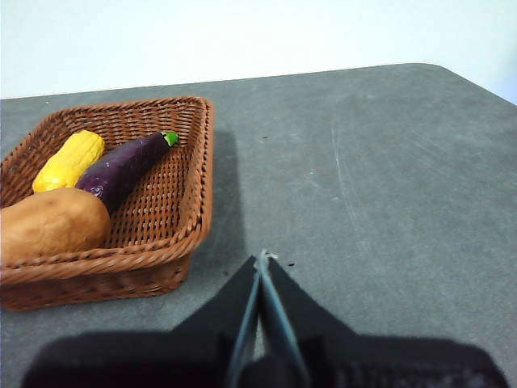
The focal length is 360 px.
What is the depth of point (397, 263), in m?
0.289
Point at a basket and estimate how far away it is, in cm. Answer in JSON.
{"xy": [162, 221], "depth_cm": 32.9}
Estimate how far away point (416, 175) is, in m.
0.391
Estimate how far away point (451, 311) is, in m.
0.250
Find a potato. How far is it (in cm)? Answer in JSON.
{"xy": [65, 218], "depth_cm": 25.5}
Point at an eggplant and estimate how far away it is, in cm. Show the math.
Position in the image: (114, 175)
Opposite edges: (113, 149), (143, 175)
Size in pixels = √((143 - 113)² + (175 - 149)²) = 40 px
Real size ≈ 3.7 cm
Depth = focal length · real size / size in pixels = 360 · 3.7 / 40 = 33.3 cm
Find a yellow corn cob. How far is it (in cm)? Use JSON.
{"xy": [83, 149], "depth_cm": 37.2}
